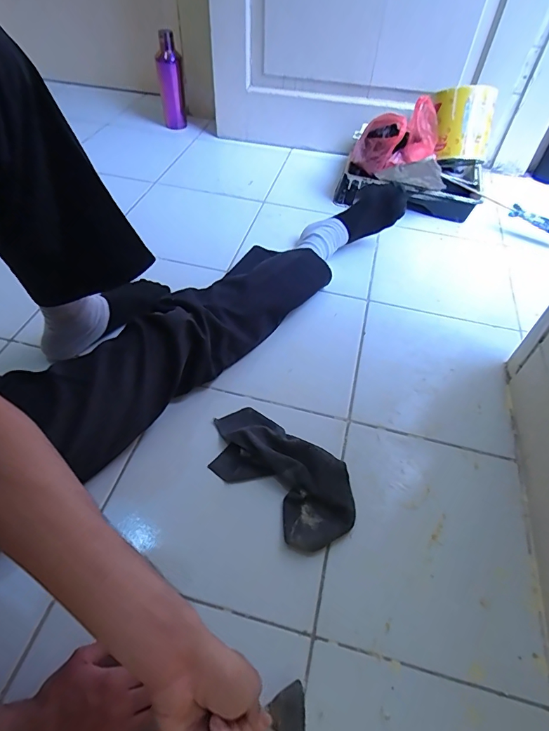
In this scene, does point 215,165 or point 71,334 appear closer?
point 71,334

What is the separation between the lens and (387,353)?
2.478 ft

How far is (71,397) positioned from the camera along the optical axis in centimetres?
53.6

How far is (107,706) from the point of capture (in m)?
0.396

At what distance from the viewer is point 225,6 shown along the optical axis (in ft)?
3.471

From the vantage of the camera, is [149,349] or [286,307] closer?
[149,349]

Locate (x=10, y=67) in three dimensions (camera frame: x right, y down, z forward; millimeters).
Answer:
(-223, -253, 354)

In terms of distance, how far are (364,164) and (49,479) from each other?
3.127 ft

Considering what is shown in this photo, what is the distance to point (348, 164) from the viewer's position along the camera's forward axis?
3.390 feet

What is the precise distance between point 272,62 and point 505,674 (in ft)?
4.483

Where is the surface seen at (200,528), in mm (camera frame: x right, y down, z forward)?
(-97, 213, 546)

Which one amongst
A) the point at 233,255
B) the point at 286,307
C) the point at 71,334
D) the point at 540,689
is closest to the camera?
the point at 540,689

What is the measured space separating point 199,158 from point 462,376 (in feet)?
3.192

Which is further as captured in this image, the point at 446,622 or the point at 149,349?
the point at 149,349

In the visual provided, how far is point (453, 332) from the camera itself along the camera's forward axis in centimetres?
80.7

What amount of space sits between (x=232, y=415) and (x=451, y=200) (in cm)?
77.7

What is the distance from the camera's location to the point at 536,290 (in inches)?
41.65

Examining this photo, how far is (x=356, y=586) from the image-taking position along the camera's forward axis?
50.5cm

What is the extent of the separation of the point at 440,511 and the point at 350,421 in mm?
179

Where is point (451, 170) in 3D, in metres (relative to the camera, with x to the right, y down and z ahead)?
(0.483, -0.535, 1.143)

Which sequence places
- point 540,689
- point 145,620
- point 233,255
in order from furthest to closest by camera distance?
point 233,255 > point 540,689 > point 145,620

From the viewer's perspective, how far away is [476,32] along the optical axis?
1110mm

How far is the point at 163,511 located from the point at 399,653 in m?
0.325
